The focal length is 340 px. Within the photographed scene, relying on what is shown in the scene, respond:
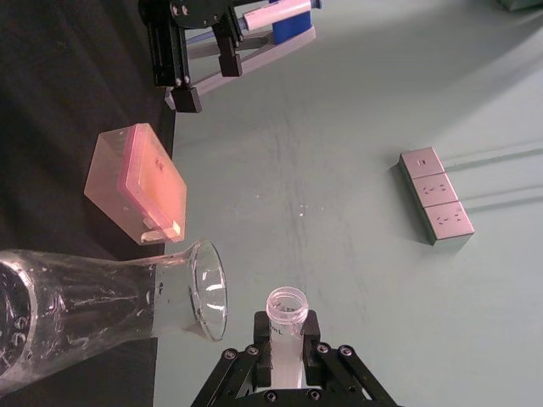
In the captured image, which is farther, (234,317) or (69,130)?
(234,317)

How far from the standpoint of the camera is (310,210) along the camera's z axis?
0.86 metres

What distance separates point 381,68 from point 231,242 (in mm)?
750

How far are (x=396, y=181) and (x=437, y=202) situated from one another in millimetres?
119

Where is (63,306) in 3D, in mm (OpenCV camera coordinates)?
(-82, 41, 131)

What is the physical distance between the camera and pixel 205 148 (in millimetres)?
1024

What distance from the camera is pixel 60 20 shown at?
31.6cm

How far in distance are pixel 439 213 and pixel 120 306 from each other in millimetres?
775

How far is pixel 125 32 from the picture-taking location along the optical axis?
1.491ft

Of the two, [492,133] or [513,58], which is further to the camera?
[513,58]

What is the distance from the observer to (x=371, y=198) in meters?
0.85

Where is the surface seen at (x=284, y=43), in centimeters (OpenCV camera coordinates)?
(2.4, -26.7, 55.2)

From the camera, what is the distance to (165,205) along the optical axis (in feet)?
1.17

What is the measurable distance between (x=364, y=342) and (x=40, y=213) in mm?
632

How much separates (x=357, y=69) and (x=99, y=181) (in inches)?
39.44

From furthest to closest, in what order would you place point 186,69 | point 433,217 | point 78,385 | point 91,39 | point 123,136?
point 433,217
point 91,39
point 123,136
point 78,385
point 186,69

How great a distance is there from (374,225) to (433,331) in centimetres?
26.1

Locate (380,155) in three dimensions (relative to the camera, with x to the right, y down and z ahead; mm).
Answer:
(302, -133, 913)

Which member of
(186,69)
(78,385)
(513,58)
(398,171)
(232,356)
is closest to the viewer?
(232,356)

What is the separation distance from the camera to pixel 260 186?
3.019ft

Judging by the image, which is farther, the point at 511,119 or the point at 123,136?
the point at 511,119

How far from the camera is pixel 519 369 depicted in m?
0.62

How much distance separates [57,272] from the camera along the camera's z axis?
0.455 feet
